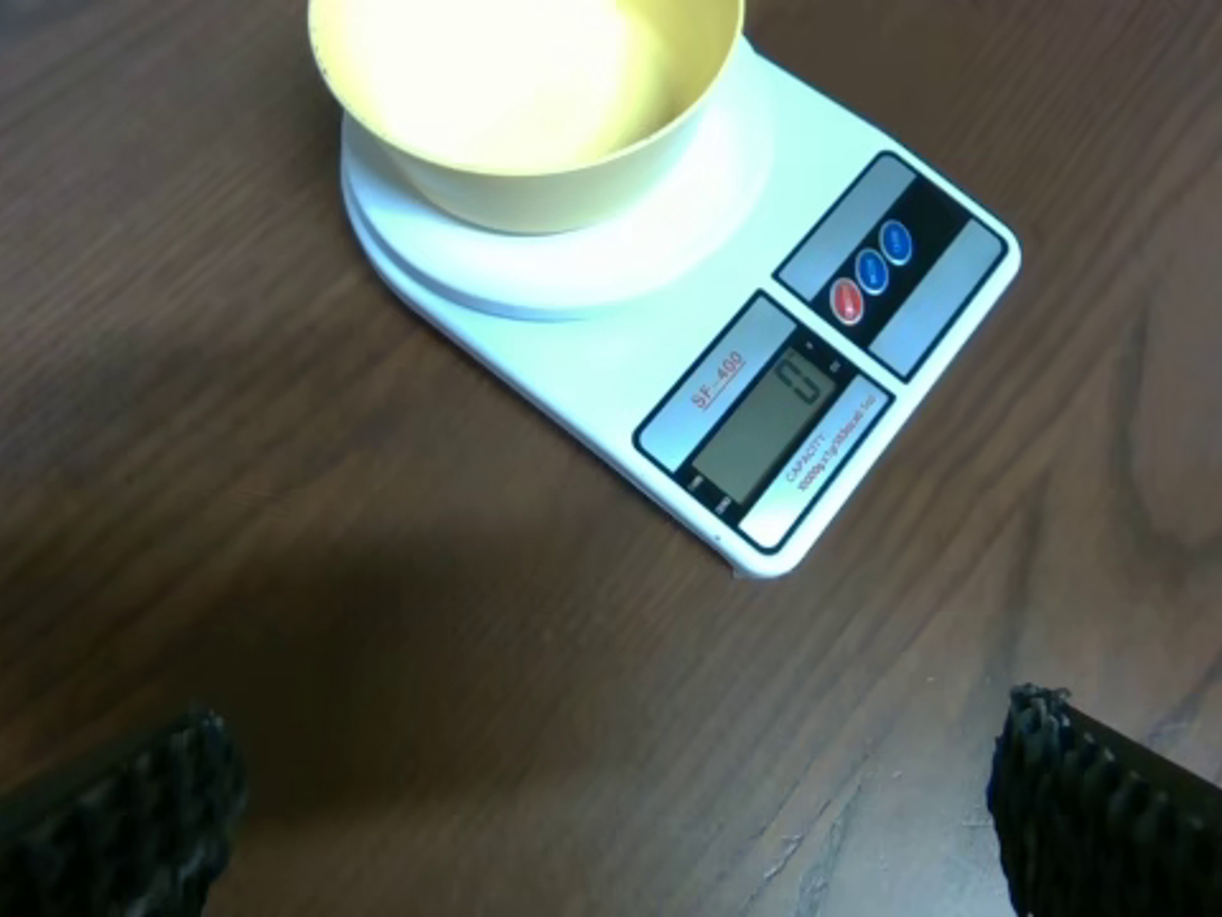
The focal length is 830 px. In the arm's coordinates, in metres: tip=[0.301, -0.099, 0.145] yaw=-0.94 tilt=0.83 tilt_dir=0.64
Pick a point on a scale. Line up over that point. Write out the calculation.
Scale: pixel (731, 329)
Spot straight below the gripper: (621, 771)
Error right in the image ~ 0.033 m
Error up in the image ~ 0.130 m
Image right, in the arm's axes = (cos(yaw), sin(yaw)) = (cos(-0.94), sin(-0.94)) = (0.590, -0.808)
Image up, in the arm's axes = (-sin(yaw), cos(yaw)) = (0.808, 0.590)
Move = error right * image right + error up * image up = 0.033 * (0.590, -0.808) + 0.130 * (0.808, 0.590) = (0.125, 0.050) m
Target = tip + move = (0.301, -0.099) + (0.125, 0.050) = (0.426, -0.049) m
Distance to move = sqrt(0.125**2 + 0.050**2) = 0.135 m
Lined up before moving (within 0.02 m)? 0.135 >= 0.02, so no
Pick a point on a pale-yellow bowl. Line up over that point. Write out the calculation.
Pale-yellow bowl: pixel (528, 100)
Spot straight below the gripper: (621, 771)
Error right in the image ~ -0.032 m
Error up in the image ~ 0.198 m
Image right, in the arm's axes = (cos(yaw), sin(yaw)) = (cos(-0.94), sin(-0.94)) = (0.590, -0.808)
Image up, in the arm's axes = (-sin(yaw), cos(yaw)) = (0.808, 0.590)
Move = error right * image right + error up * image up = -0.032 * (0.590, -0.808) + 0.198 * (0.808, 0.590) = (0.141, 0.143) m
Target = tip + move = (0.301, -0.099) + (0.141, 0.143) = (0.442, 0.044) m
Distance to move = sqrt(0.141**2 + 0.143**2) = 0.201 m
Lined up before moving (within 0.02 m)? 0.201 >= 0.02, so no
